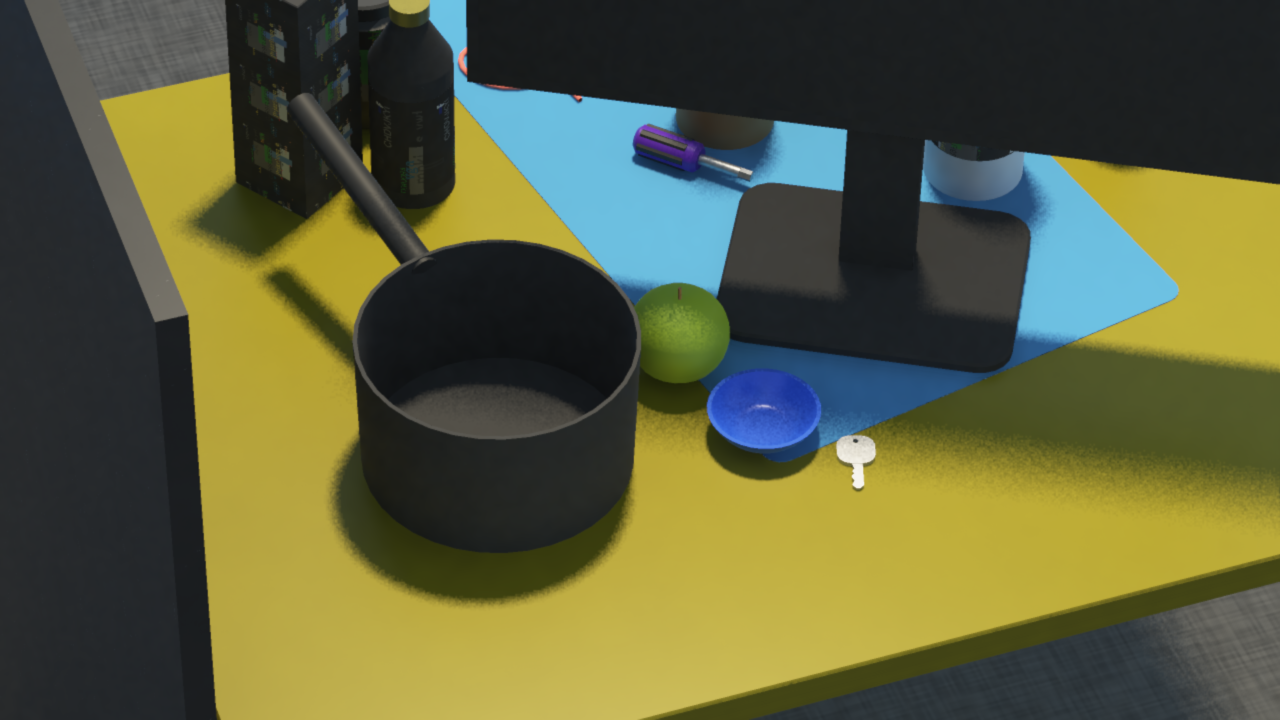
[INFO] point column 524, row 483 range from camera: 3.1 m
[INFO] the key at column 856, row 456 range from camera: 3.2 m
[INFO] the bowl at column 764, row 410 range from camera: 3.3 m
